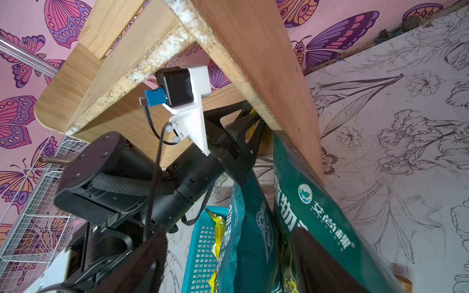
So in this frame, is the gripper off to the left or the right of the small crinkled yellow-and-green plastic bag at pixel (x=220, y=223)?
right
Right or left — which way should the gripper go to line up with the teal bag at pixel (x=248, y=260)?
right
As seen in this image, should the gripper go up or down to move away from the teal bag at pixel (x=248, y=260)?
up
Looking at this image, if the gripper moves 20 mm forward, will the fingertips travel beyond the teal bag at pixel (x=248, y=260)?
no
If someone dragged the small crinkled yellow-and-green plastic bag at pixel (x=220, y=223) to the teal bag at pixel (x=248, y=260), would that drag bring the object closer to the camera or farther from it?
closer
